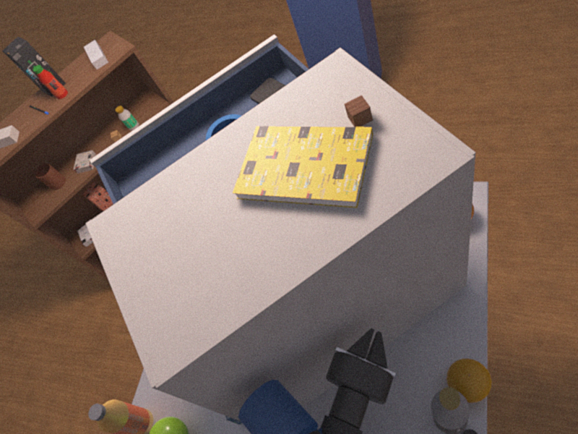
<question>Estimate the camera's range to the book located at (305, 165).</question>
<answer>about 0.681 m</answer>
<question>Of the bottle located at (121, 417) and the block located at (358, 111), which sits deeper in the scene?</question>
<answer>the bottle</answer>
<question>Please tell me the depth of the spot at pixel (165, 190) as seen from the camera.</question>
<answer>about 0.761 m</answer>
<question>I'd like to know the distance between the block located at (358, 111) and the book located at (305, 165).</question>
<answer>about 0.111 m</answer>
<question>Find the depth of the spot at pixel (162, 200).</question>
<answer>about 0.752 m</answer>
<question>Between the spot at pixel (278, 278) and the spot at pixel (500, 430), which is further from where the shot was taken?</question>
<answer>the spot at pixel (500, 430)</answer>
